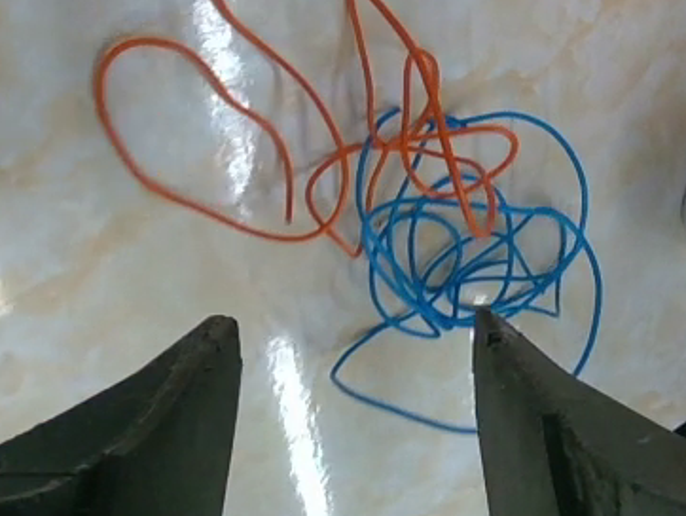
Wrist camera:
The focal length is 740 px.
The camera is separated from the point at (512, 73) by 0.252 metres.
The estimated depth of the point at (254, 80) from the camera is 0.202 metres.
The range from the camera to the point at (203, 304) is 0.224 metres.
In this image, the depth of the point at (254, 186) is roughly 0.216 metres.
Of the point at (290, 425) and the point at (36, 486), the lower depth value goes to the point at (36, 486).
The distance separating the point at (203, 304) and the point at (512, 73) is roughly 0.130 metres.
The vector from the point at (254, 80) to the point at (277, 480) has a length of 0.149 metres.
